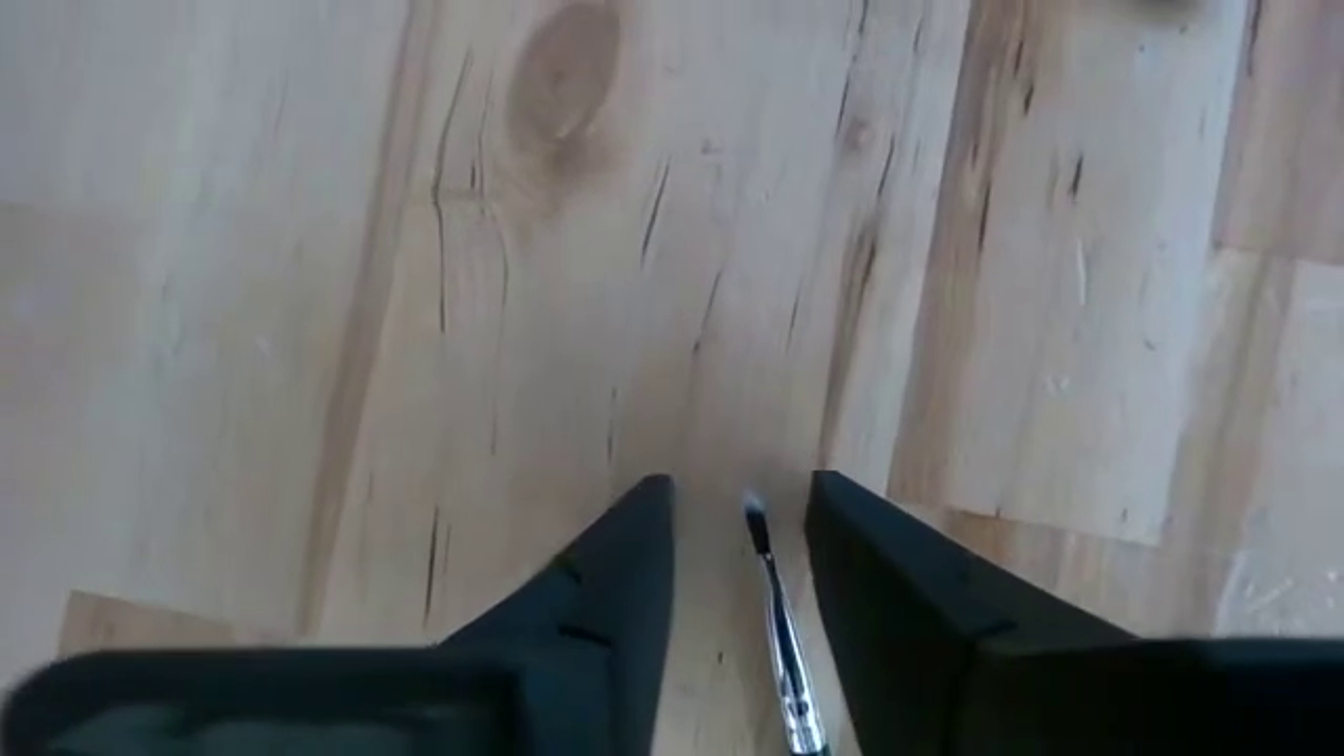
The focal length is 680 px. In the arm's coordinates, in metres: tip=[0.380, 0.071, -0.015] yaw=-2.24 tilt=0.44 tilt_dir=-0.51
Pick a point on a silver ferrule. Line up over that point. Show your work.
Silver ferrule: pixel (778, 628)
Going straight down, the gripper lands at: (751, 493)
Offset right in the image ≈ 0.003 m
Offset up in the image ≈ -0.020 m
Image right, in the arm's axes = (cos(yaw), sin(yaw)) = (cos(-2.24), sin(-2.24)) = (-0.620, -0.784)
Image up, in the arm's axes = (-sin(yaw), cos(yaw)) = (0.784, -0.620)
Move = offset right × image right + offset up × image up = 0.003 × (-0.620, -0.784) + (-0.020) × (0.784, -0.620) = (-0.018, 0.010) m
New position = tip + move = (0.380, 0.071) + (-0.018, 0.010) = (0.362, 0.081) m
Length of the move = √((-0.018)² + 0.010²) = 0.021 m
Already lined up (within 0.02 m)? 0.021 ≥ 0.02, so no
